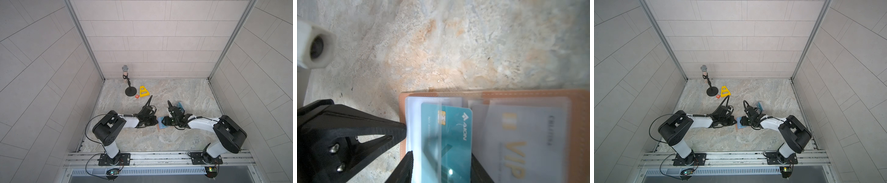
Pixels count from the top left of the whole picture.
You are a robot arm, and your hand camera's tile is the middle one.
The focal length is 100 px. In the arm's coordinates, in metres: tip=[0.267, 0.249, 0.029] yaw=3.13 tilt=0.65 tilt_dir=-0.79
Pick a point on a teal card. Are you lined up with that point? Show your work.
Teal card: pixel (449, 142)
Where the gripper would land, going straight down: (439, 155)
Gap right in the image ≈ 0.012 m
Gap up in the image ≈ 0.015 m
Image right, in the arm's axes = (cos(yaw), sin(yaw)) = (cos(3.13), sin(3.13)) = (-1.000, 0.012)
Image up, in the arm's axes = (-sin(yaw), cos(yaw)) = (-0.012, -1.000)
Move = gap right × image right + gap up × image up = 0.012 × (-1.000, 0.012) + 0.015 × (-0.012, -1.000) = (-0.012, -0.015) m
Goal = tip + move = (0.267, 0.249) + (-0.012, -0.015) = (0.255, 0.234) m
Distance to move = √((-0.012)² + (-0.015)²) = 0.019 m
Lined up (within 0.02 m)? 0.019 < 0.02, so yes
